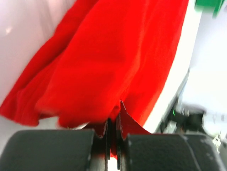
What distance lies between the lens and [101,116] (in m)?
0.095

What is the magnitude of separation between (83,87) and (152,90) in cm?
11.9

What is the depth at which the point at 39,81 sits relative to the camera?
0.328 feet

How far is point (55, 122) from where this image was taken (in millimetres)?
127

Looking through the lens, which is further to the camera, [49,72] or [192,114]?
[192,114]

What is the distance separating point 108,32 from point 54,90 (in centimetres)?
6.4

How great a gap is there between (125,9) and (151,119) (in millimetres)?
353

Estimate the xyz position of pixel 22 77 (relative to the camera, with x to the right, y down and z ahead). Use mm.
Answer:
(-61, -5, 91)

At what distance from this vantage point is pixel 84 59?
0.363 ft

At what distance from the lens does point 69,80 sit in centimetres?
10.6

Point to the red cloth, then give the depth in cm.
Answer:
(117, 60), 12.1 cm

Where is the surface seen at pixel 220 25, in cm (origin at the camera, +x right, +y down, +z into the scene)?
(44.7, -25.5, 58.6)

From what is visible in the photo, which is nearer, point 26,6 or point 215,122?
point 26,6

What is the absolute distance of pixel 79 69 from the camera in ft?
0.358

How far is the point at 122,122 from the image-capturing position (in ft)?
0.291

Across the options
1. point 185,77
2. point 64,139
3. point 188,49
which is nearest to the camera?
point 64,139

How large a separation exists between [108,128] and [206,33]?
2.438 feet

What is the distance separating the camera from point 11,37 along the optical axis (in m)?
0.076
